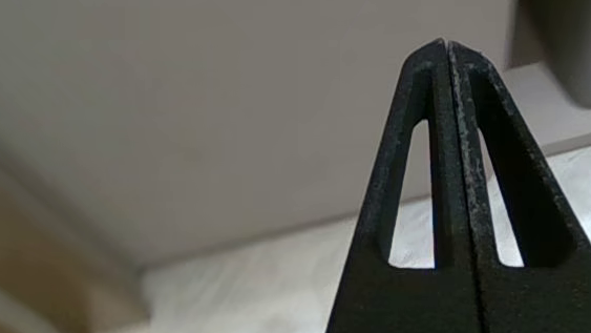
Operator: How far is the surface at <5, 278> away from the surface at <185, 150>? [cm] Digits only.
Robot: 17.8
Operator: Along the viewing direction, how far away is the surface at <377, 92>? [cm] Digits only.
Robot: 54.2
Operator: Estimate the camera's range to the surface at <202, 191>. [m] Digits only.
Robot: 0.634
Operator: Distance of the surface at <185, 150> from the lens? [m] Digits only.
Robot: 0.568
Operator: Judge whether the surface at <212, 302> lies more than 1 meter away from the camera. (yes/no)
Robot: no
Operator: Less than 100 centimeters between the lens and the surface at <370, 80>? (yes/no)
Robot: yes
